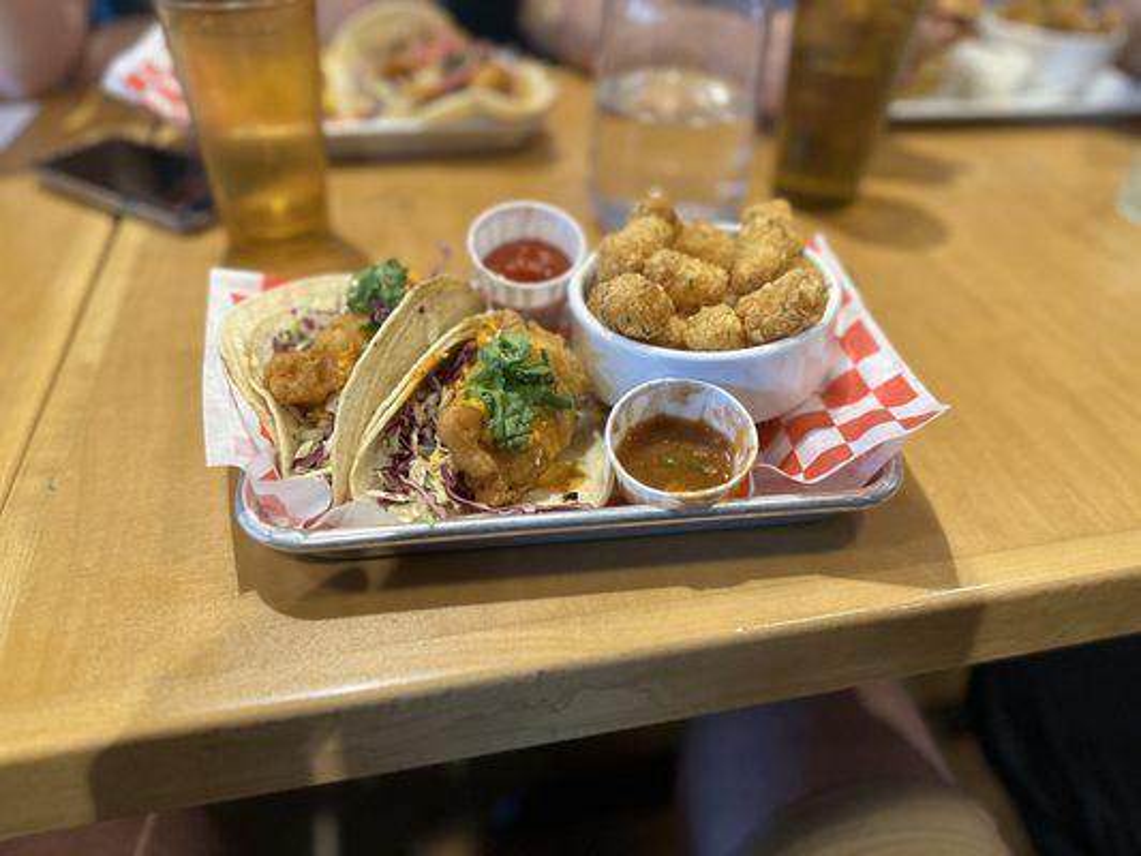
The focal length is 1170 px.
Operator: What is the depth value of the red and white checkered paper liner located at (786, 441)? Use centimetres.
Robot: 47.7 cm
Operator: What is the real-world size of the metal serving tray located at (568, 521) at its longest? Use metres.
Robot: 0.235 m
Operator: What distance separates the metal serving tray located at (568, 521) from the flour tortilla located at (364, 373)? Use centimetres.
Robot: 9.8 cm
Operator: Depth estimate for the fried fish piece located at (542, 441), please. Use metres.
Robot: 0.438 m
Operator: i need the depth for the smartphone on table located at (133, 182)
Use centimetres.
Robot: 68.0 cm
